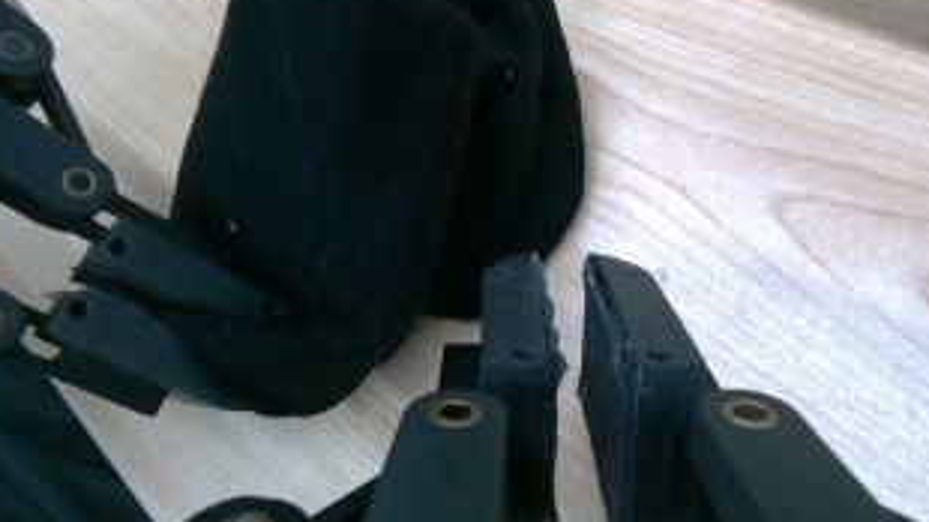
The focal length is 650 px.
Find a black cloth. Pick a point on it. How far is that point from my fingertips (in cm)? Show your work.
Where the fingertips would meet: pixel (556, 304), depth ≈ 11.2 cm
Black cloth: pixel (385, 163), depth ≈ 10.9 cm
Ahead = object depth − fingertip depth = 10.9 − 11.2 = -0.3 cm
Right of the fingertips ≈ -2.9 cm
Down from the fingertips ≈ -2.4 cm
Total distance = √(ahead² + right² + down²) = √((-0.3)² + (-2.9)² + (-2.4)²) = 3.8 cm
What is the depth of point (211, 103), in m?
0.116
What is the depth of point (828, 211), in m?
0.124
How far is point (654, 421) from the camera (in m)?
0.071
